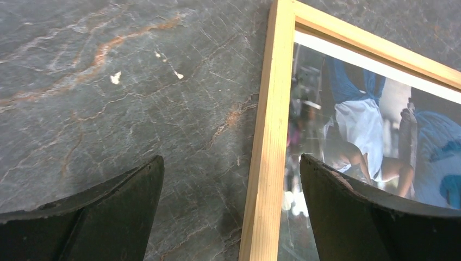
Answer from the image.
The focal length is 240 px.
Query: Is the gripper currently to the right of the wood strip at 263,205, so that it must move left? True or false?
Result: False.
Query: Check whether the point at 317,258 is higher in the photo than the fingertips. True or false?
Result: False.
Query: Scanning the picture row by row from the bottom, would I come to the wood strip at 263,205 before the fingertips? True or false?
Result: True.
